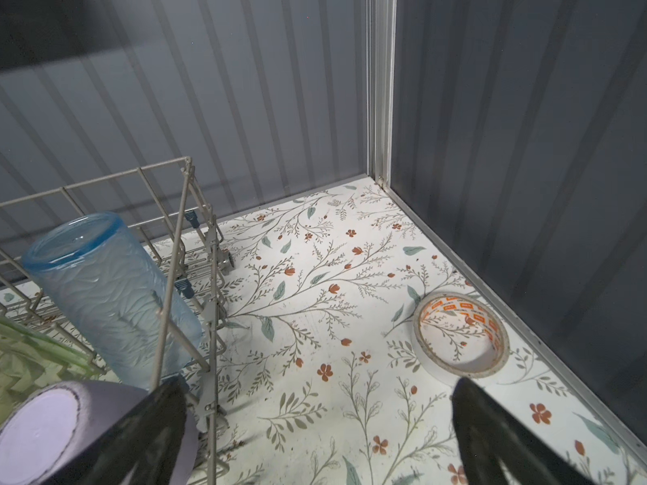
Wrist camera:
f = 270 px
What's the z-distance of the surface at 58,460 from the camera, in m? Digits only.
0.133
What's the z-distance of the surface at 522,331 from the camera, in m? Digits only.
0.341
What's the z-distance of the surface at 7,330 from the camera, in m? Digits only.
0.207
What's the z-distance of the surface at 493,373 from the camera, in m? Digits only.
0.253
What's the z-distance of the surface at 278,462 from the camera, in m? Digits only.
0.246
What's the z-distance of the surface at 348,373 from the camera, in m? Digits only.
0.293
